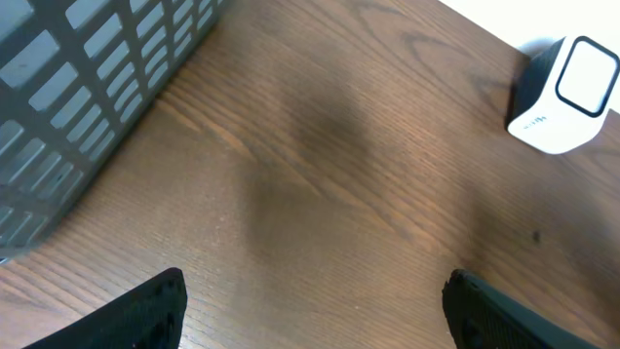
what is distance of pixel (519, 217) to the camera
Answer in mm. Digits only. 381
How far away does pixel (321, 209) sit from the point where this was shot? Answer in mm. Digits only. 320
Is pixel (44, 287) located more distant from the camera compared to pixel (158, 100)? No
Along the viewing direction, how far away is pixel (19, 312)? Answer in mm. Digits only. 237
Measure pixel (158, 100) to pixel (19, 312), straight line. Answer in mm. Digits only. 202
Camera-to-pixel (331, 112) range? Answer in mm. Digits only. 357
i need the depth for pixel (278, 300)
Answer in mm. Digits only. 285
